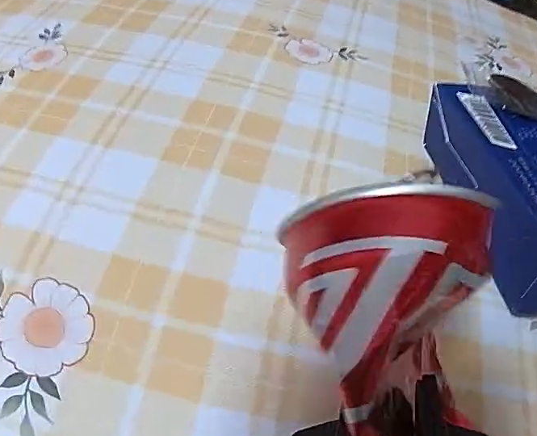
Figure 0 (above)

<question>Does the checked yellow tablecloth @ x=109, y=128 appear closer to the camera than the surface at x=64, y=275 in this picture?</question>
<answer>no</answer>
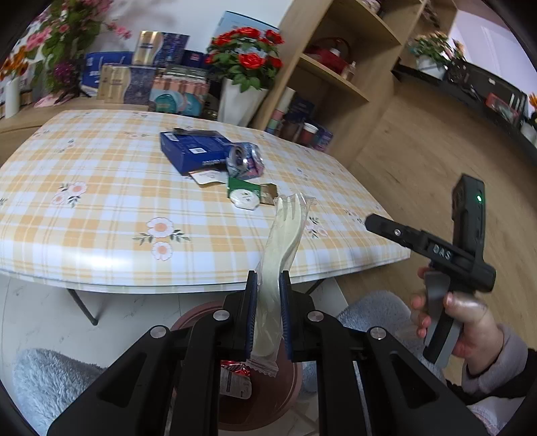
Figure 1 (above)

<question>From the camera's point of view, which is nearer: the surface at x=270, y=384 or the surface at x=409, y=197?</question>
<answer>Should be the surface at x=270, y=384.</answer>
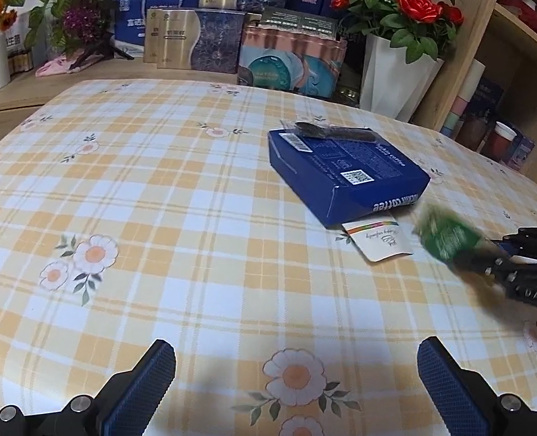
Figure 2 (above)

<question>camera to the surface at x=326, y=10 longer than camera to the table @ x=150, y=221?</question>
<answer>yes</answer>
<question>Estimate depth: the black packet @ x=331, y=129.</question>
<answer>About 33.0 cm.</answer>
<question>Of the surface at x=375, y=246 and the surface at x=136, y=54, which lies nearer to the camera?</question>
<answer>That would be the surface at x=375, y=246.</answer>
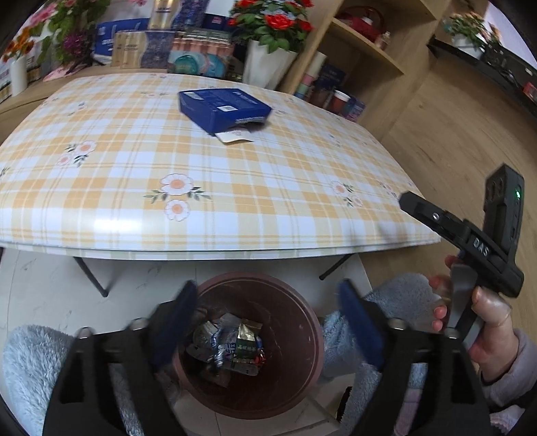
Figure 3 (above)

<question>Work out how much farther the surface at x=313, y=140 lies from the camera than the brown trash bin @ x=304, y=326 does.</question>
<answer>Close to 9.5 cm.</answer>
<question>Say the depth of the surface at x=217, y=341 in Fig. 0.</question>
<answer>Approximately 17.4 cm.</answer>
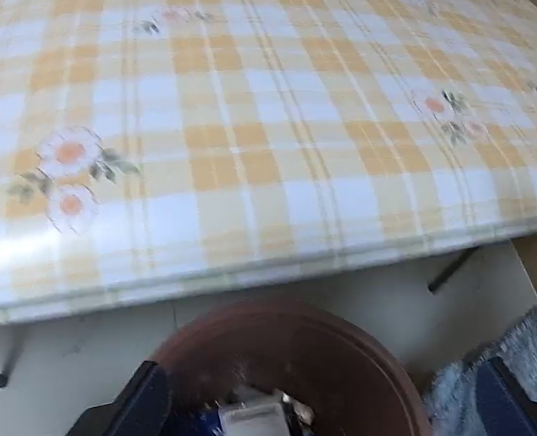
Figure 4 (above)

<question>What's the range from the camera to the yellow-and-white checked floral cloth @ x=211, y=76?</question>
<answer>28.2 cm.</answer>
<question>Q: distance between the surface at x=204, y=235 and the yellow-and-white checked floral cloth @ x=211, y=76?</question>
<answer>12.4 cm</answer>
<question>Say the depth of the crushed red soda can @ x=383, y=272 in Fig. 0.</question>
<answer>Somewhere near 8.1 cm.</answer>
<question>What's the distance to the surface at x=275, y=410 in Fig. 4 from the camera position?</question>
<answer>Around 43.2 cm.</answer>
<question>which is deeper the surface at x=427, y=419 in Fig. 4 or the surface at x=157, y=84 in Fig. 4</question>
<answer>The surface at x=427, y=419 in Fig. 4 is more distant.</answer>
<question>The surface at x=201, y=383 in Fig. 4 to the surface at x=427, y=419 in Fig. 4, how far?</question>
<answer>Somewhere around 27.1 cm.</answer>
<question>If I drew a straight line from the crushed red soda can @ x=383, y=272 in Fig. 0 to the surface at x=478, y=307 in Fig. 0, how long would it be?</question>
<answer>About 14.0 cm, straight-line.</answer>
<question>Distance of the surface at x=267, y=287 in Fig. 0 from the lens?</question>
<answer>Maybe 19.2 cm.</answer>
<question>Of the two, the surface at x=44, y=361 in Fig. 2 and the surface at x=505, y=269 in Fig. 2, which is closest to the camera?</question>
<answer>It's the surface at x=44, y=361 in Fig. 2.</answer>
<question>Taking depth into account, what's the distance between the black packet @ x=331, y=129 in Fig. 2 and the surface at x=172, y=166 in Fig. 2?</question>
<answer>Just about 17.9 cm.</answer>
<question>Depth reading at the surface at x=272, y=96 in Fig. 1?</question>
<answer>I'd say 66.6 cm.</answer>
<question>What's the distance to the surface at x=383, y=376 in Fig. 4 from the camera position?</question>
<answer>That's 35.0 cm.</answer>
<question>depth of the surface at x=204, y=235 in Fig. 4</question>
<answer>Estimated at 21.8 cm.</answer>
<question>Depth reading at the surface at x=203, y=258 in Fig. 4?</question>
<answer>Approximately 21.7 cm.</answer>
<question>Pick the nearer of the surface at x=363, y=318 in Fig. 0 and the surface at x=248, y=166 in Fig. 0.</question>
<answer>The surface at x=363, y=318 in Fig. 0 is nearer.</answer>
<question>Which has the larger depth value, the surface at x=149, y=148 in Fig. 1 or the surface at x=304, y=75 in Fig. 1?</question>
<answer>The surface at x=304, y=75 in Fig. 1 is more distant.</answer>
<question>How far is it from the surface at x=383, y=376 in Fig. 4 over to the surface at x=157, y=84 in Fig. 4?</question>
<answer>30.1 cm</answer>
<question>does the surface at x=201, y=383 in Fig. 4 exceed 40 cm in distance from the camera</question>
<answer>yes</answer>
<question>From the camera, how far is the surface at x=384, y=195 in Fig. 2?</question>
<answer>Around 26.1 cm.</answer>
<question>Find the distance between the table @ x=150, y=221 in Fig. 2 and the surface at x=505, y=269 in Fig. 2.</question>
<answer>roughly 29.6 cm</answer>
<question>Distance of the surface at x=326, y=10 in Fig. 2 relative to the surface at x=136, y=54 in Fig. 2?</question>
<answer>Just about 54.2 cm.</answer>
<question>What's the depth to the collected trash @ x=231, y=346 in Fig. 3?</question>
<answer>Close to 43.1 cm.</answer>
